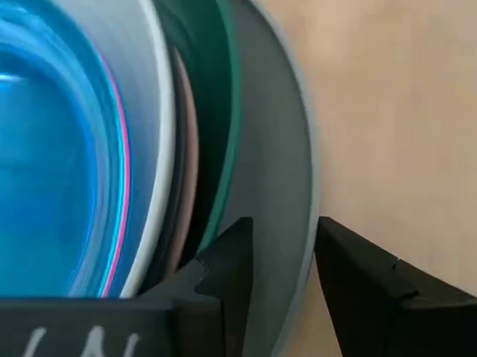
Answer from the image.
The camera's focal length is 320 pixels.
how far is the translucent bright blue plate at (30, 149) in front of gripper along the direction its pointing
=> Around 4.1 centimetres to go.
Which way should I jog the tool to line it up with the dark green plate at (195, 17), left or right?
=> Left, as far as I can tell.
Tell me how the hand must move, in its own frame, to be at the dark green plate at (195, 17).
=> The hand-frame displacement from the fingertips to the dark green plate at (195, 17) is 3.5 centimetres to the left, 7.4 centimetres up and 5.2 centimetres forward.
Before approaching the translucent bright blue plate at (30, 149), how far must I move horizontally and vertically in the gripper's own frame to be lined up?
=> Shift 11.0 centimetres to the left and 2.0 centimetres up.
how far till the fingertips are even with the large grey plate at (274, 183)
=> Still 2.0 centimetres.
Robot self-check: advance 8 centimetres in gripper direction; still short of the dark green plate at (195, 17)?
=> No
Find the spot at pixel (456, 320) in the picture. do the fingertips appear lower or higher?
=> In the picture, the fingertips appear higher than the spot at pixel (456, 320).
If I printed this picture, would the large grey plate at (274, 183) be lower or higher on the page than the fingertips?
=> The large grey plate at (274, 183) is higher in the picture.
